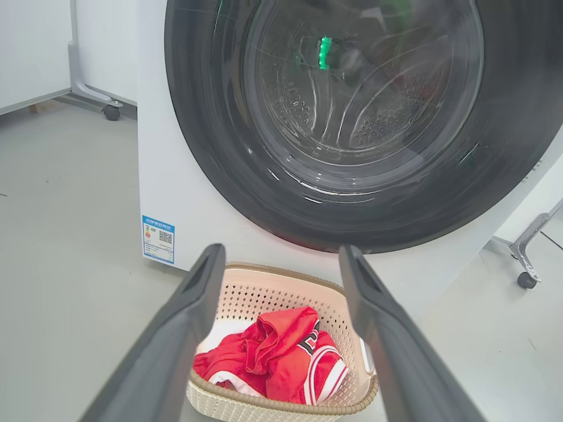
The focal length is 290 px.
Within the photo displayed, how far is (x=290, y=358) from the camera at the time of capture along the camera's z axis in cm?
41.4

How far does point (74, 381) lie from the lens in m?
0.406

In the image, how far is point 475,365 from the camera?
63.1 cm

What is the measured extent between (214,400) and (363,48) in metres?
0.472

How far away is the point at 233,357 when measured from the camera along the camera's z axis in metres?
0.416

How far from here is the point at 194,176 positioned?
471mm

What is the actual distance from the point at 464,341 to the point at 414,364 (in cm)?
81.8

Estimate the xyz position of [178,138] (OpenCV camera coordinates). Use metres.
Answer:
(-0.155, -0.109, 0.443)

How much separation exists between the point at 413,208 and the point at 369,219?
6.2 cm

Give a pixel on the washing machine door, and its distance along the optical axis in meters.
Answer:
[369,116], 0.408 meters

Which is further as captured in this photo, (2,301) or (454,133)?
(2,301)

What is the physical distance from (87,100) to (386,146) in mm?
1245

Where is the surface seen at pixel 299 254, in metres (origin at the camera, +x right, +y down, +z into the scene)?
(0.034, 0.081, 0.516)

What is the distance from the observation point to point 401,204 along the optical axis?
403 mm

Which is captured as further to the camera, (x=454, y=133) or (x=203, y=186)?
(x=203, y=186)

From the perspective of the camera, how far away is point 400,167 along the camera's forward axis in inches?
16.67

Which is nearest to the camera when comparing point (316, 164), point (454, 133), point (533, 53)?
point (533, 53)

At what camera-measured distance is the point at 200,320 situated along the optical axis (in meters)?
0.076
